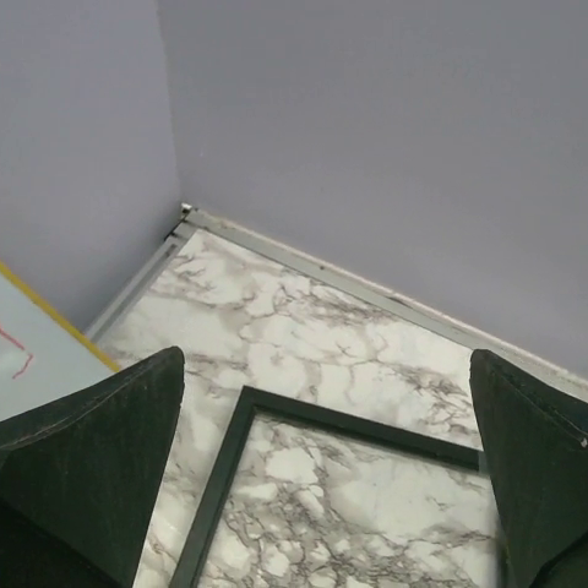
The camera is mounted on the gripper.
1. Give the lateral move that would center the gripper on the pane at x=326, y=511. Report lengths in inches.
0.7in left
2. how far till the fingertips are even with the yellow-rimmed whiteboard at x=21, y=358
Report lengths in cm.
13.6cm
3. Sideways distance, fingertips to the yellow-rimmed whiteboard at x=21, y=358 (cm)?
26.6cm left
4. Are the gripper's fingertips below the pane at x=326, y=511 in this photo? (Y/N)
N
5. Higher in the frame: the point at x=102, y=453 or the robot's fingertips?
the robot's fingertips
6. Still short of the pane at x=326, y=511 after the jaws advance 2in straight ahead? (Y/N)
Y
